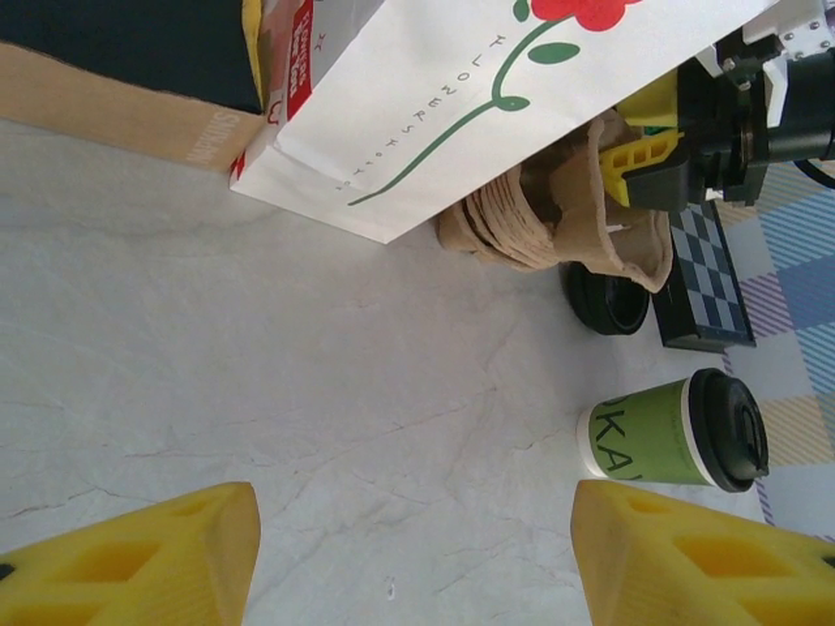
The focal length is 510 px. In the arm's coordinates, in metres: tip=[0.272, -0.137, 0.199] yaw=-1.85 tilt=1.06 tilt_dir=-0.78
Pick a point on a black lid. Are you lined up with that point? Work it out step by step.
Black lid: pixel (728, 429)
Where the gripper would land if it went straight down: (142, 528)
Error right in the image ≈ 0.326 m
Error up in the image ≈ 0.061 m
Image right, in the arm's axes = (cos(yaw), sin(yaw)) = (cos(-1.85), sin(-1.85)) = (-0.276, -0.961)
Image up, in the arm's axes = (-sin(yaw), cos(yaw)) = (0.961, -0.276)
Move = error right × image right + error up × image up = 0.326 × (-0.276, -0.961) + 0.061 × (0.961, -0.276) = (-0.031, -0.330) m
New position = tip + move = (0.272, -0.137) + (-0.031, -0.330) = (0.241, -0.467) m
Length of the move = √((-0.031)² + (-0.330)²) = 0.331 m
Lined up (within 0.02 m)? 0.331 ≥ 0.02, so no
